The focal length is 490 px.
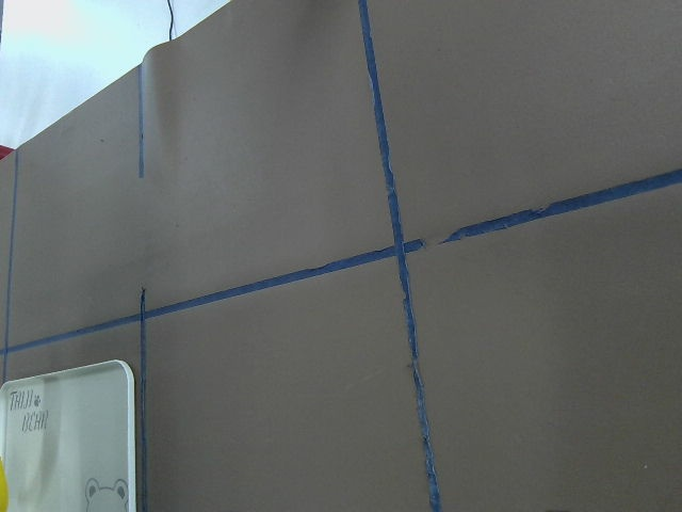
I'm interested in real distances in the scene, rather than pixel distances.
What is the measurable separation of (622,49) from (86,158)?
2.572 feet

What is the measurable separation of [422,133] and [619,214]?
0.190 metres

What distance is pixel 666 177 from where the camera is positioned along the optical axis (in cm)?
36.0

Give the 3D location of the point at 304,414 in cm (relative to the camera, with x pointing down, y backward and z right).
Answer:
(16.4, -50.7, -3.9)

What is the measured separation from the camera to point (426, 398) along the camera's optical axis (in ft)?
1.432

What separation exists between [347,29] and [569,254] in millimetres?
346

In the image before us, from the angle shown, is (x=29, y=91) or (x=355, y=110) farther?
(x=29, y=91)

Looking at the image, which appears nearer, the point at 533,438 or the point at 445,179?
the point at 533,438

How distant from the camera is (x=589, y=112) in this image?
0.396 metres

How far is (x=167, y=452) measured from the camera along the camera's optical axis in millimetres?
611

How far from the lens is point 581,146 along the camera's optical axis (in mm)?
396

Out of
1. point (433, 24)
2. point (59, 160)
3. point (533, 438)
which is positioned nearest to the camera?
point (533, 438)

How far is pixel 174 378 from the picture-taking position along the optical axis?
62.6 cm

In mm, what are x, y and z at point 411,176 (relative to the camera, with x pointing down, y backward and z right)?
(-76, -478, 67)

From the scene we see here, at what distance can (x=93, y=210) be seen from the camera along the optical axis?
791mm

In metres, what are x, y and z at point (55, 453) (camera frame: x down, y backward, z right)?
(0.302, -0.743, -0.434)

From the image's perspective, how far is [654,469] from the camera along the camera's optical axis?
0.338 m

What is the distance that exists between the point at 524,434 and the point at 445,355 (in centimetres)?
8.7

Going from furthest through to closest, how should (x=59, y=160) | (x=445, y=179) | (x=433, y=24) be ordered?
(x=59, y=160), (x=433, y=24), (x=445, y=179)

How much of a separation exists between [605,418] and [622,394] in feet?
0.072

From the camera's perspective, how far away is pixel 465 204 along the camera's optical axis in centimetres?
44.3

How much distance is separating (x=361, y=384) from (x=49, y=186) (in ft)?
2.384

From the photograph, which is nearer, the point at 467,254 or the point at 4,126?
the point at 467,254
